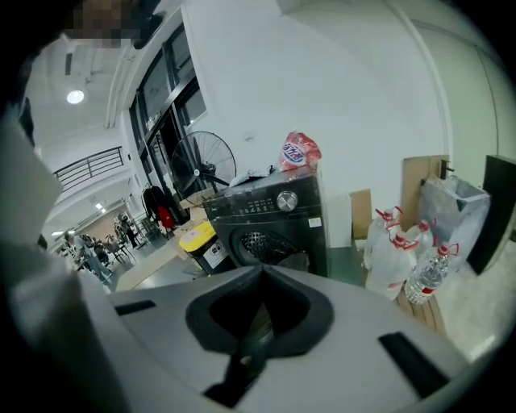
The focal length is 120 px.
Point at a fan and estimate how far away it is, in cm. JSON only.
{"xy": [201, 170], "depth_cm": 111.4}
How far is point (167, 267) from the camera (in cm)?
160.8
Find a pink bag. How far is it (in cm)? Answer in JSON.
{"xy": [298, 152], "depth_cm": 57.9}
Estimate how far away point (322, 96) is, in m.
0.745
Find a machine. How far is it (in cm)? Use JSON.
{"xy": [266, 217], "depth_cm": 46.9}
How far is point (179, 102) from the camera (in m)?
1.628
